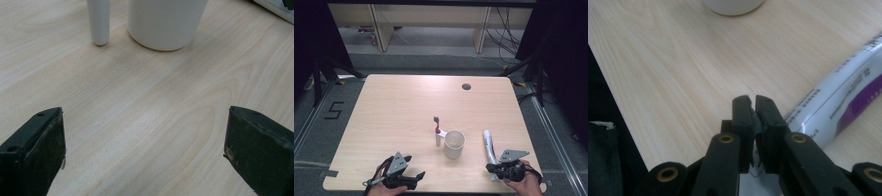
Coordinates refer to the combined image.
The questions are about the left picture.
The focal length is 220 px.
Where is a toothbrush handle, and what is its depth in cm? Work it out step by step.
Pixel: (97, 12)
Endpoints: (89, 14), (109, 14)
Span in the image = 109 − 89 = 20 px
Real span ≈ 1.7 cm
Distance from the camera = focal length × real span ÷ span in the image = 220 × 1.7 ÷ 20 = 18.7 cm
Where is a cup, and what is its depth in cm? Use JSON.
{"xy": [167, 12], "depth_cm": 18.4}
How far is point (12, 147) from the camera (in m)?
0.067
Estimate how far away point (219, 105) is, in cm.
18.2
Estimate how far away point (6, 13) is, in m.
0.238
